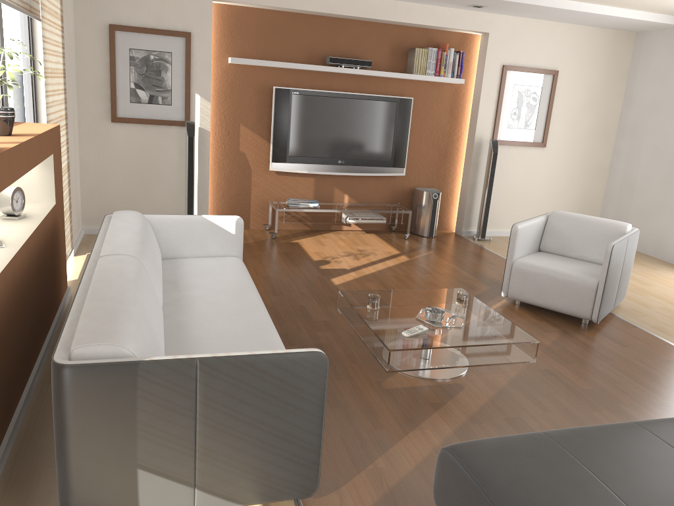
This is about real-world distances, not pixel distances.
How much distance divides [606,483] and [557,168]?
19.1 ft

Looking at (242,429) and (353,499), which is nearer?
(242,429)

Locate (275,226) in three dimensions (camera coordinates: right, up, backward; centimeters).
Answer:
(-65, 28, -616)

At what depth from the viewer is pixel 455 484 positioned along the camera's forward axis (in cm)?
206

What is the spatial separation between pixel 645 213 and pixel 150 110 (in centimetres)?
564

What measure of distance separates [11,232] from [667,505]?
3.07 metres

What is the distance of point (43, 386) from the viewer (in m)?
2.95

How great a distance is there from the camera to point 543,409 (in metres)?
3.12

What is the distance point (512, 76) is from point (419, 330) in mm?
4502

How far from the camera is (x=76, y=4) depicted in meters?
5.26

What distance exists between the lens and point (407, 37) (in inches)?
254

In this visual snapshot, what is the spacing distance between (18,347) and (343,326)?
202cm

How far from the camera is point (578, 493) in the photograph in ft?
6.24

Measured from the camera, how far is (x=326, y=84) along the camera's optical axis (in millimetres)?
6343

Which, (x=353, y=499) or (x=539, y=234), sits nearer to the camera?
(x=353, y=499)

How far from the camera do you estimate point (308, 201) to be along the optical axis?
21.0 ft

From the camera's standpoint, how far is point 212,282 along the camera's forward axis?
3.54 m

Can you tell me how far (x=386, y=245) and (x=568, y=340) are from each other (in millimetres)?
2568

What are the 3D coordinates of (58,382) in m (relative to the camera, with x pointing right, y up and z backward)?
(-0.88, -0.41, -1.84)

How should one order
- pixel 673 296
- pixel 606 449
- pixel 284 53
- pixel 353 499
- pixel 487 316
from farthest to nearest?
pixel 284 53
pixel 673 296
pixel 487 316
pixel 353 499
pixel 606 449

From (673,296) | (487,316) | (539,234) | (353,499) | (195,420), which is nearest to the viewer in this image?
(195,420)

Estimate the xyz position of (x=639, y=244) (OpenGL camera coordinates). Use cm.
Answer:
(360, 10, -695)

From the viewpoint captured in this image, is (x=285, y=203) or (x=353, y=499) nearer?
(x=353, y=499)
